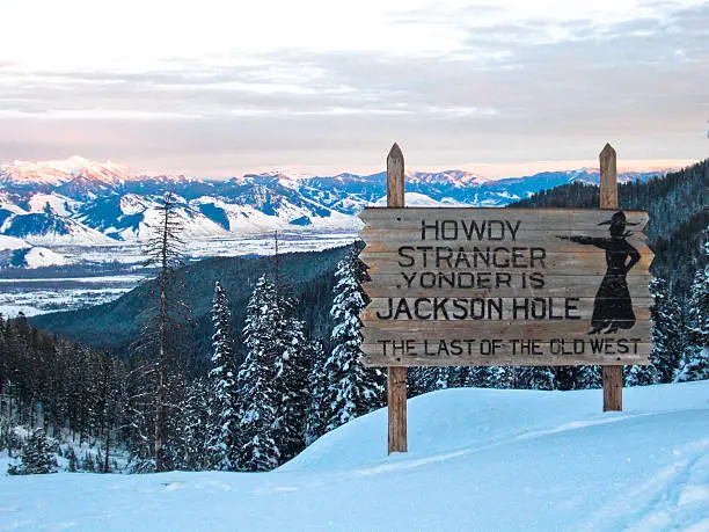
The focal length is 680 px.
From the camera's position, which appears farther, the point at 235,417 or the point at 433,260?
the point at 235,417

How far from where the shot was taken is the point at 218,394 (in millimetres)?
33156

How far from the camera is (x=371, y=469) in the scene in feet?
28.6

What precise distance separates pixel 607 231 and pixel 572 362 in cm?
210

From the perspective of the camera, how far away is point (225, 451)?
3225 cm

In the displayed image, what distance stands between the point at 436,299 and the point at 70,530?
5747 mm

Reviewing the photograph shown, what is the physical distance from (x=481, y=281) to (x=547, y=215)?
146cm

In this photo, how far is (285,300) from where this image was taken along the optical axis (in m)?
32.8

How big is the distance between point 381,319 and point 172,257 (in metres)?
14.3

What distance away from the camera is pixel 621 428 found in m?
8.71

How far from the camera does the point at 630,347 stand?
10.5 meters

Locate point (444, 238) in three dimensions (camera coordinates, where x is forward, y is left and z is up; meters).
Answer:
(10.14, -1.34, 0.42)

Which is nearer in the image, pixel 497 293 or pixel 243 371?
pixel 497 293

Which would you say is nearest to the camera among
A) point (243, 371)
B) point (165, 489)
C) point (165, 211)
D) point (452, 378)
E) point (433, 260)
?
point (165, 489)

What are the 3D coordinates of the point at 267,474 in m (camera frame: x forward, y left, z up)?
(9.19, 1.18, -2.82)

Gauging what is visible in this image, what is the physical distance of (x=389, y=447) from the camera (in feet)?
33.7

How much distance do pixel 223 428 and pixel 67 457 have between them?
4762cm

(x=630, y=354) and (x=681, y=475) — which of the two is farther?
(x=630, y=354)

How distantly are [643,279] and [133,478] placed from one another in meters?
7.92

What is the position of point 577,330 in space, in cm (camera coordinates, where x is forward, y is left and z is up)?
(1034, -340, -99)

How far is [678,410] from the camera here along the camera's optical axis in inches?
397

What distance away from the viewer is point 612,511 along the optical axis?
5.52 meters

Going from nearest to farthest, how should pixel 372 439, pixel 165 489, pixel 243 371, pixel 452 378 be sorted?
pixel 165 489, pixel 372 439, pixel 243 371, pixel 452 378
